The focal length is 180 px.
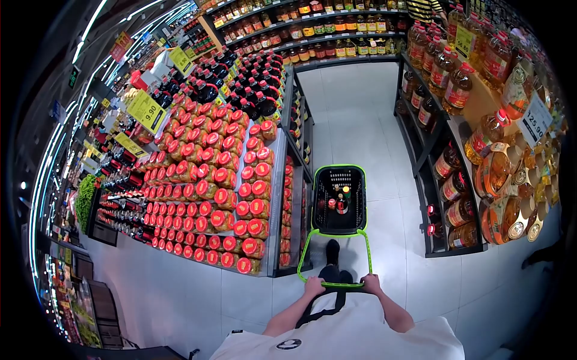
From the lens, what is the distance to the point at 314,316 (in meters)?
0.435

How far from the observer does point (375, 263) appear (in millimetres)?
1392

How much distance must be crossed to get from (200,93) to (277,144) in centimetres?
59.1

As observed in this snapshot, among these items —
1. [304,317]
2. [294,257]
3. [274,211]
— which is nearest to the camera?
[304,317]

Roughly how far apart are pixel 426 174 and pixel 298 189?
3.562 feet

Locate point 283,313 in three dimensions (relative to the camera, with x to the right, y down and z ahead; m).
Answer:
(-0.030, 0.421, 0.451)

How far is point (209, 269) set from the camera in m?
1.773

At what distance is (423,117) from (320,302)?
1.445 metres

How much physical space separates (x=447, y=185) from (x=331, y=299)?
3.241ft

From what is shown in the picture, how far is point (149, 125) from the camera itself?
0.637m

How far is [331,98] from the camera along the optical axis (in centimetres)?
235.7

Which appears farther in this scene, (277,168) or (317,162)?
(317,162)

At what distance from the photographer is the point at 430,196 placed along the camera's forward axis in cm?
120.0

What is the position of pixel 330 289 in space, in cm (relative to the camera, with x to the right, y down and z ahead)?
(15.0, 45.1, 62.5)

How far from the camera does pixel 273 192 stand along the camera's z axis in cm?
86.6

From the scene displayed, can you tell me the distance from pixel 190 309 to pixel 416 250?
2.821 m

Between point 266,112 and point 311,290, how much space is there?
91.2 cm

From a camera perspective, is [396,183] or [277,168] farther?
[396,183]

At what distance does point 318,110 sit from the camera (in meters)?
2.311

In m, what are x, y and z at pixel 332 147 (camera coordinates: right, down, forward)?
(0.442, -0.328, 2.009)

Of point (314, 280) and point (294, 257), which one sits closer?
point (314, 280)

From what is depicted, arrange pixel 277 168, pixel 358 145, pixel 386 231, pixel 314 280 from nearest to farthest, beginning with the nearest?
pixel 314 280 → pixel 277 168 → pixel 386 231 → pixel 358 145

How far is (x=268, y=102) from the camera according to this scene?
991 mm
